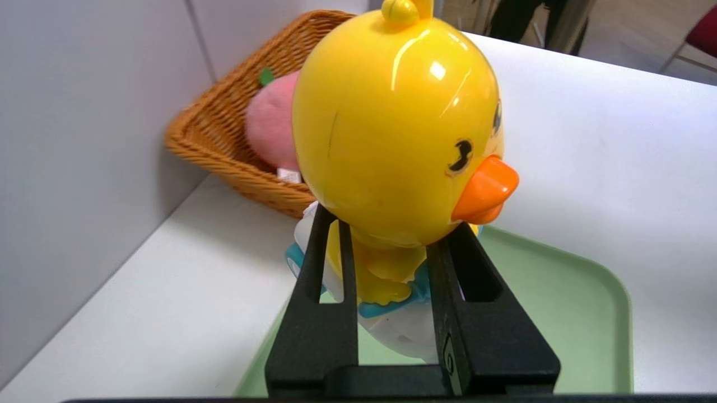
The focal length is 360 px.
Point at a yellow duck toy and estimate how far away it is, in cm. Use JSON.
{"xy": [406, 172], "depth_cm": 9.4}
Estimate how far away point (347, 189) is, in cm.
10.2
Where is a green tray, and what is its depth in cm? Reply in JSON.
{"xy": [571, 294], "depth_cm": 32.2}
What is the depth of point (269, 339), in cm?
29.9
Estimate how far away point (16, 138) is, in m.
0.232
